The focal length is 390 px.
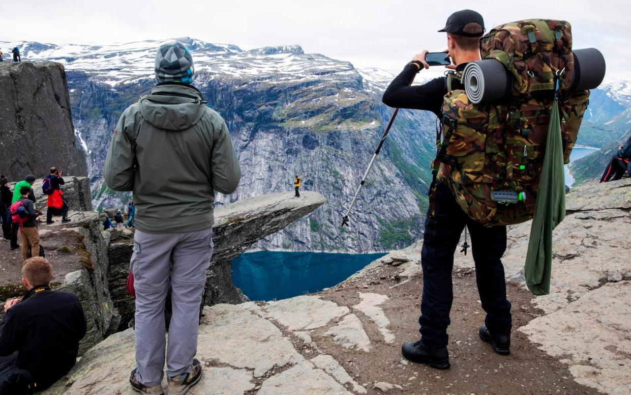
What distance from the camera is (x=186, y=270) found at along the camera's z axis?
3.65 meters

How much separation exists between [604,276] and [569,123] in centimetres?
419

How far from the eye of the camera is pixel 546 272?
3262 mm

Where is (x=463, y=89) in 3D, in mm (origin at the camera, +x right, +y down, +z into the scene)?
(1255, -917, 3346)

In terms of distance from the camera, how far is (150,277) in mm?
3553

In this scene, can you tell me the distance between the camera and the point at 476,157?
3.18 metres

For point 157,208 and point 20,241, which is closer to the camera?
point 157,208

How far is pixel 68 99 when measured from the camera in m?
37.5

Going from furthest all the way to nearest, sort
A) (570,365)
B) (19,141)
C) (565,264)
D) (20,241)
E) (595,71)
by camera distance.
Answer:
(19,141) → (20,241) → (565,264) → (570,365) → (595,71)

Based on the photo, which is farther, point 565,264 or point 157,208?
point 565,264

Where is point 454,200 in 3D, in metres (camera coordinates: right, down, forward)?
(1.26, 0.03, 3.58)

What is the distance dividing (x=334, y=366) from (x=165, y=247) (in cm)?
219

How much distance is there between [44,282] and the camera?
466 cm

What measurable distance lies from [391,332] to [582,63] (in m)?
3.59

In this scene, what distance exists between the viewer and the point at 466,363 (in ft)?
13.2

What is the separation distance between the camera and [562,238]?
799 centimetres

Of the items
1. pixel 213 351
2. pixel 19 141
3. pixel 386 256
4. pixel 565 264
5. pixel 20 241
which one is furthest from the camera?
pixel 19 141

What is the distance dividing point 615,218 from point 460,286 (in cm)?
399

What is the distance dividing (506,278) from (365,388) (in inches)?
169

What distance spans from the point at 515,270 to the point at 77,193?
20.4m

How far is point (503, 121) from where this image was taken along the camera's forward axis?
3.07 m

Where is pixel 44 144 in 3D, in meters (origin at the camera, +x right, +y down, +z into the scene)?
(-21.39, -4.20, 31.19)

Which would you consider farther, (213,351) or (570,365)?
(213,351)
